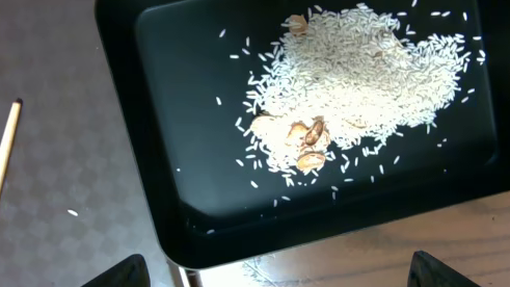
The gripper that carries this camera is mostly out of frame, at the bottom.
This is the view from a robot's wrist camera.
What lateral offset separates the black tray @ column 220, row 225 from the gripper's fingertips? left by 3.9 centimetres
How far is the black tray in front of your fingers, counting only the gripper's forward direction? roughly 13.7 centimetres
